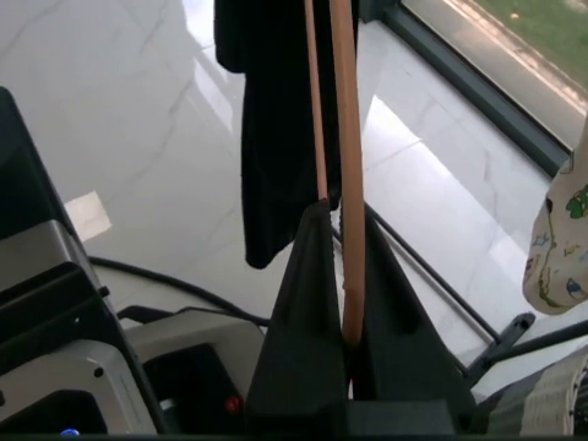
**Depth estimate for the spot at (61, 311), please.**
Roughly 31.2cm

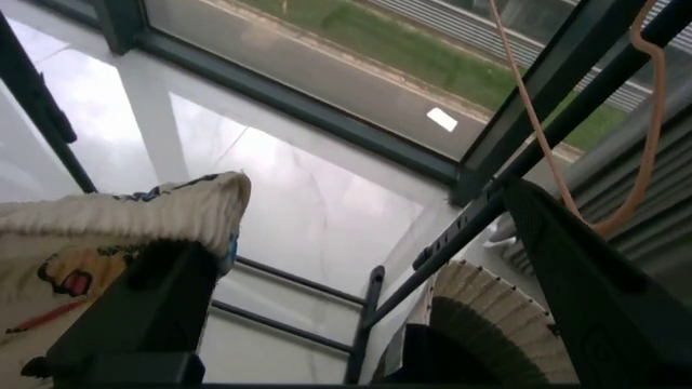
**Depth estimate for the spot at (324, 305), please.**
Roughly 95.3cm

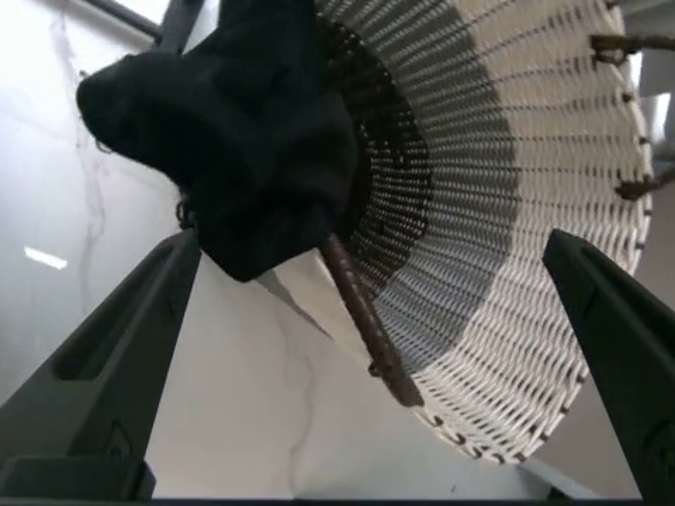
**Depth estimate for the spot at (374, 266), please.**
Roughly 66.0cm

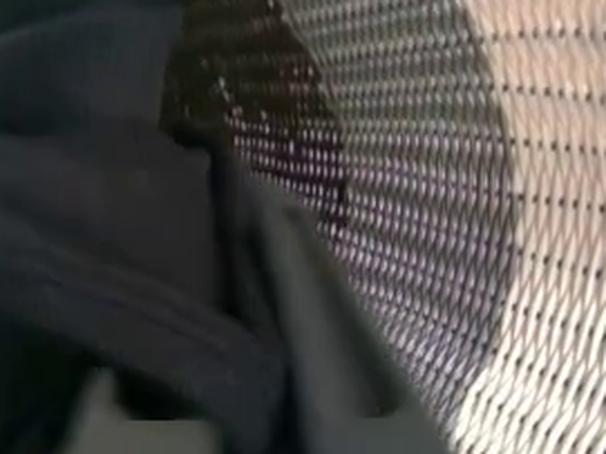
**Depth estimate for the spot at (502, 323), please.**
Roughly 49.1cm

